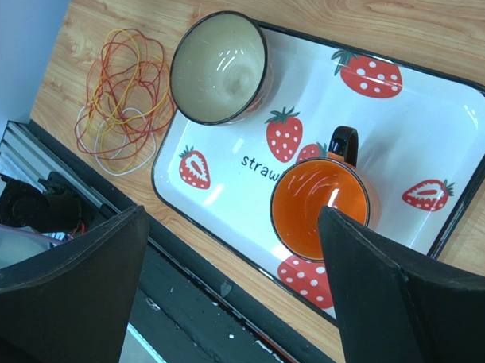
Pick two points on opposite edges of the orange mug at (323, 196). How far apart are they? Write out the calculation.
Physical size ≈ 9.1 cm
Edge pixels: (273, 227), (361, 174)
Size in the image = √((361 - 273)² + (227 - 174)²) = 103 px
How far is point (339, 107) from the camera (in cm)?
37.7
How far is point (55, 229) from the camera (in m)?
0.535
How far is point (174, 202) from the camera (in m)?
0.471
